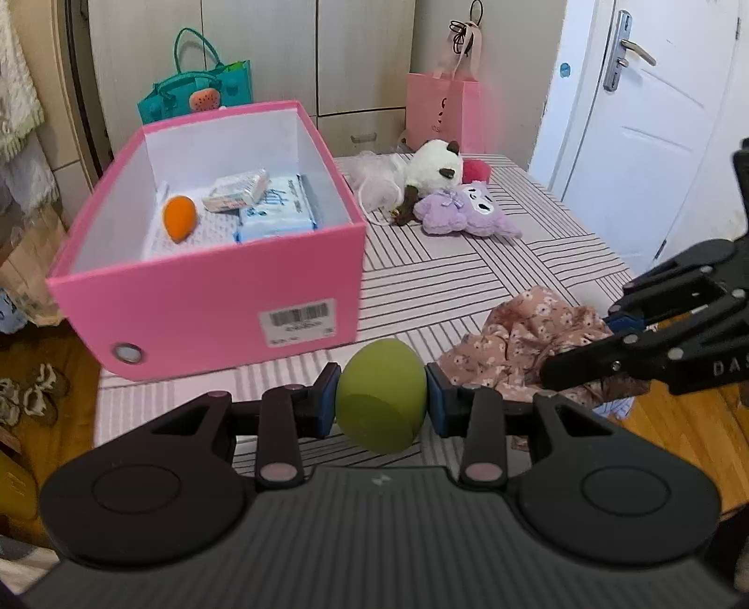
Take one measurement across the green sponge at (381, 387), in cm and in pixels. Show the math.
Physical size ≈ 5.0 cm
Endpoints: (381, 339), (381, 454)
Size in the image = 454 - 339 = 115 px
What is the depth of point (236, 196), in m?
0.346
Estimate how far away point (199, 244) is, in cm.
33.6
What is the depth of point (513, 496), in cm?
5.2
